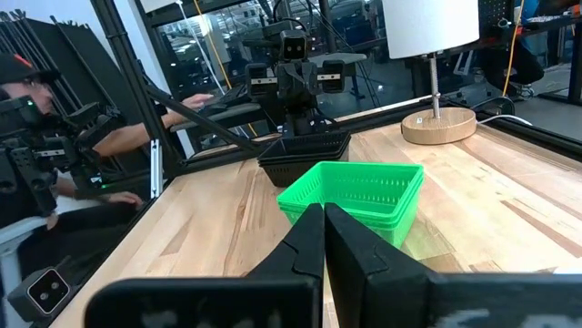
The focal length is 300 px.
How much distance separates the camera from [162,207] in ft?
1.986

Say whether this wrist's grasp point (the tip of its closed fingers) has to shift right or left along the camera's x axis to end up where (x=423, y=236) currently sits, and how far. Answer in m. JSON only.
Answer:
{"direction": "right", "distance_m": 0.135}

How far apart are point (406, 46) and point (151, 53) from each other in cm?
355.6

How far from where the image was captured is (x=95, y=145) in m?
0.787

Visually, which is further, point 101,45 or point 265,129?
point 101,45

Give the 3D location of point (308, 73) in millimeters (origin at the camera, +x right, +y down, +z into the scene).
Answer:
(18, -163, 530)

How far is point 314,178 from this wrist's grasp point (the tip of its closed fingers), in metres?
0.299

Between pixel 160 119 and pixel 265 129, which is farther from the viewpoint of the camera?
pixel 265 129

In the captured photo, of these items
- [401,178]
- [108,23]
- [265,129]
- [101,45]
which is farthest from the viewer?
[101,45]

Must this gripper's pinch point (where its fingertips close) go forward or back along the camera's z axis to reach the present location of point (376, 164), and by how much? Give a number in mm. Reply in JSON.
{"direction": "forward", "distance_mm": 280}

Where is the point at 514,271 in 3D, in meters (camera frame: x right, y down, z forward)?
(0.202, 0.100, 0.273)

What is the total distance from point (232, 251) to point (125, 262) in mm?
179

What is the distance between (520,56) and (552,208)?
3.313 metres

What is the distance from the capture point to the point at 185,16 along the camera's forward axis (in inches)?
137.74

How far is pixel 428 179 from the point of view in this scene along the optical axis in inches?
17.85

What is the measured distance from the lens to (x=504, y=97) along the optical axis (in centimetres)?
61.1

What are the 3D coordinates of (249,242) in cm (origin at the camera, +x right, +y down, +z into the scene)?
(-7.0, 11.1, 41.7)

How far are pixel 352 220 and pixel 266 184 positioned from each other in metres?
0.503

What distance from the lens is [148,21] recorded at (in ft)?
11.455

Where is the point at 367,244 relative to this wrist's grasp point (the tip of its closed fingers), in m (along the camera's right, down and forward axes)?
(0.006, 0.001, -0.037)

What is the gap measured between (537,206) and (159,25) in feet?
13.417

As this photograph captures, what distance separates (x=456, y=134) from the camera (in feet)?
1.805

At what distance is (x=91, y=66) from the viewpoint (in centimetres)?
247.7

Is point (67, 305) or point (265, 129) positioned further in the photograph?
point (265, 129)

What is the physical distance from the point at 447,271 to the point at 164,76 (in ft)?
12.703

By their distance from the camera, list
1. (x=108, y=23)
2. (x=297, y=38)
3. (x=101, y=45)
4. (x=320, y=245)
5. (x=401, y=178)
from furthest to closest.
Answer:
1. (x=101, y=45)
2. (x=108, y=23)
3. (x=297, y=38)
4. (x=401, y=178)
5. (x=320, y=245)

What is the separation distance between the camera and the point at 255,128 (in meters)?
1.149
